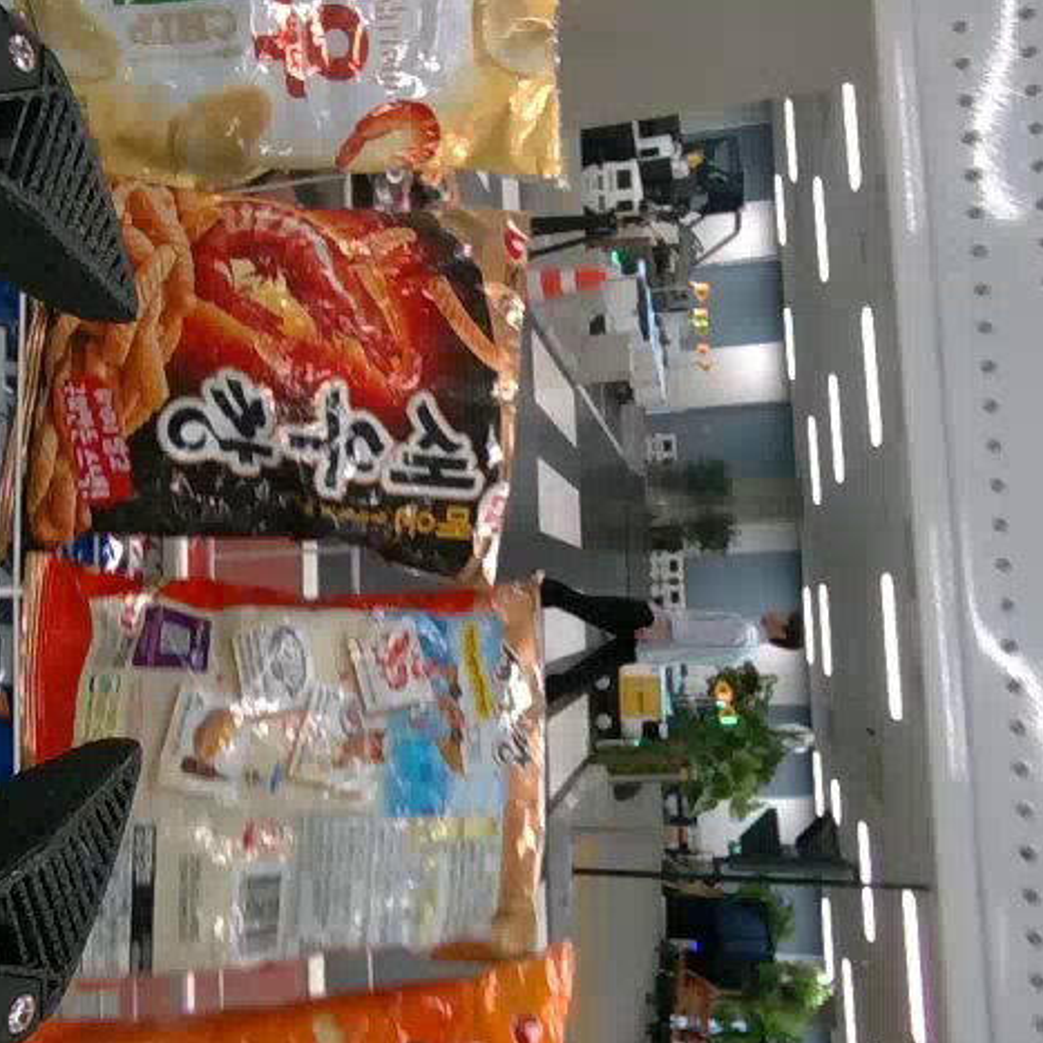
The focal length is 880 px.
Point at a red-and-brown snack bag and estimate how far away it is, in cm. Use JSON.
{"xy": [311, 380], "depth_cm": 35.3}
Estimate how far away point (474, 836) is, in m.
0.372
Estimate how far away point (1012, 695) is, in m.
0.343
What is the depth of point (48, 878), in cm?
11.4
